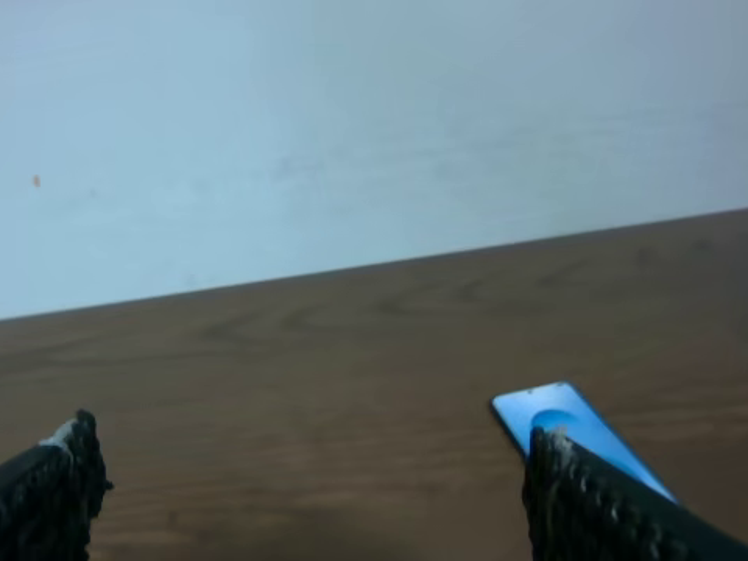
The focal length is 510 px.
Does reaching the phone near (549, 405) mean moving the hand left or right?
right

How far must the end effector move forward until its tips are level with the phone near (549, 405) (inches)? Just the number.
10

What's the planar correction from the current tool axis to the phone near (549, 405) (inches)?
right by 7 / down by 8

